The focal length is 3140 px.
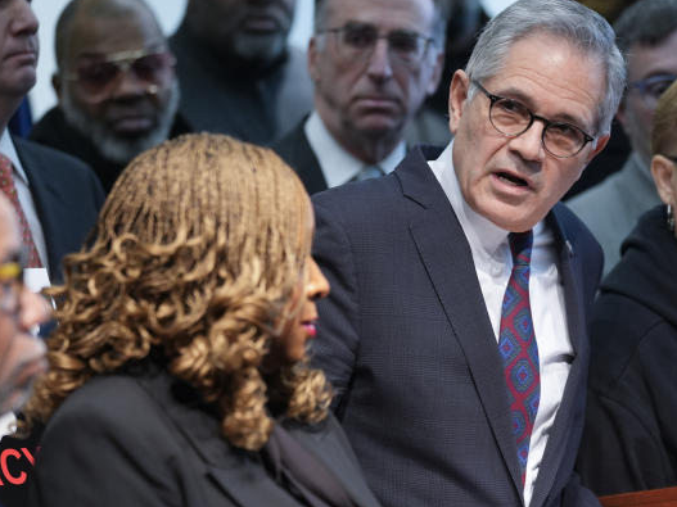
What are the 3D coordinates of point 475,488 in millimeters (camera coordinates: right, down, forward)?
(224, 384, 5116)

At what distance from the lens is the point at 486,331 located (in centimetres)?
526

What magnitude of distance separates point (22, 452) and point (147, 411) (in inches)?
54.3

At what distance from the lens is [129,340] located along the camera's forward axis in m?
3.81

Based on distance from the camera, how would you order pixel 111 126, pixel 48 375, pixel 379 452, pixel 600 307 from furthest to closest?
pixel 111 126
pixel 600 307
pixel 379 452
pixel 48 375

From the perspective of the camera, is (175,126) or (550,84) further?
(175,126)

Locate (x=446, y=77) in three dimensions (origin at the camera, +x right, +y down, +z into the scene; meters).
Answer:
(0.32, -0.52, 9.23)

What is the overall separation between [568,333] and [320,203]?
0.55 m

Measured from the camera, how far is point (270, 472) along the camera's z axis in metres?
4.00

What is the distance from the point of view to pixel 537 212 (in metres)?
5.42

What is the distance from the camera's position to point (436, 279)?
208 inches

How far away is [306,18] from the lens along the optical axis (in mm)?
12494

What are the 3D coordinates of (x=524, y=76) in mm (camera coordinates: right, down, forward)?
(323, -307, 5425)

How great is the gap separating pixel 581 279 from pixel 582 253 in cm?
9

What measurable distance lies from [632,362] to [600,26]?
80 centimetres

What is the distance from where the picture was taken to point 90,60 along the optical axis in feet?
25.0

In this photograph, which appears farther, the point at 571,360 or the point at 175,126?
the point at 175,126

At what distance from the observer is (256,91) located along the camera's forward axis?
8936 millimetres

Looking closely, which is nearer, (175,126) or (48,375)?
(48,375)

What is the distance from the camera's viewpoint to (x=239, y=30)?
8.69 meters

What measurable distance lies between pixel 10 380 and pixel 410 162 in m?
2.35

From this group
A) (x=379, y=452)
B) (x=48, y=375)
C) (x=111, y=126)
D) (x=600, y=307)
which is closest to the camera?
(x=48, y=375)

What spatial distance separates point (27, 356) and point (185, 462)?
48cm
